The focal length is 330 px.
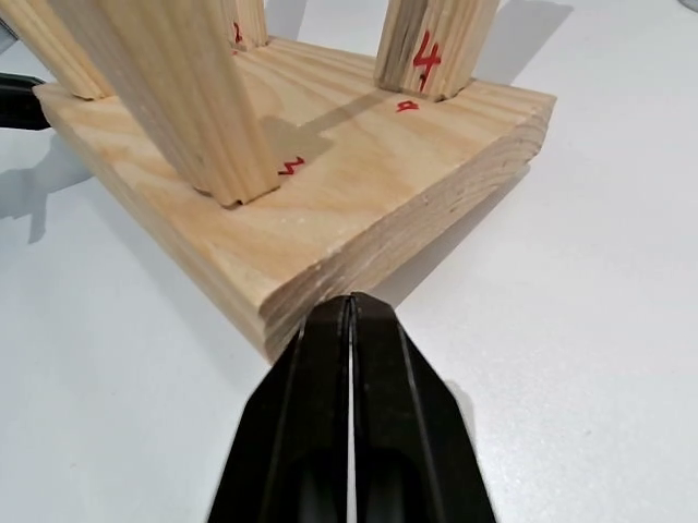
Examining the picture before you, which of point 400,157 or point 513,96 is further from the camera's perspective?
point 513,96

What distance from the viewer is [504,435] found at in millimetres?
117

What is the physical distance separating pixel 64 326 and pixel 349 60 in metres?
0.23

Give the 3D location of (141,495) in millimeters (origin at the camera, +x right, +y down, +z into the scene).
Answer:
(-87, 90, 139)

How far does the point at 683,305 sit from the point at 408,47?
145 millimetres

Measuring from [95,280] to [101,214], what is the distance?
0.06m

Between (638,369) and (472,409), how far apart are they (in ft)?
0.19

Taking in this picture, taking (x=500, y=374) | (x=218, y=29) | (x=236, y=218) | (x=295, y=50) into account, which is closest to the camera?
(x=218, y=29)

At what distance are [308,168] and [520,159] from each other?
0.10m

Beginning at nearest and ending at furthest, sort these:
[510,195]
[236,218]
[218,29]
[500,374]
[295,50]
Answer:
[218,29] < [236,218] < [500,374] < [510,195] < [295,50]

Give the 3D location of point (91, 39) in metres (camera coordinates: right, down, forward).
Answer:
(-0.063, -0.059, 0.080)

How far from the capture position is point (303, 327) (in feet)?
0.27

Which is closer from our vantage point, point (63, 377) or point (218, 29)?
point (218, 29)

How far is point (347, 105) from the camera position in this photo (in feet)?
0.49

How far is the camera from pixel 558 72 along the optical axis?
185mm

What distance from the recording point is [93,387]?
0.565 feet

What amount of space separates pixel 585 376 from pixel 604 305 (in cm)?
2.9

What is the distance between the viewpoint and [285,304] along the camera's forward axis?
88 millimetres

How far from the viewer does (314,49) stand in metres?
0.20

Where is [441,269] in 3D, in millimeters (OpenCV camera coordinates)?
(43, -5, 152)

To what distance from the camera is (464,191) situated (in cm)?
12.4

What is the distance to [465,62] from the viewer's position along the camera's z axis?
13.5cm
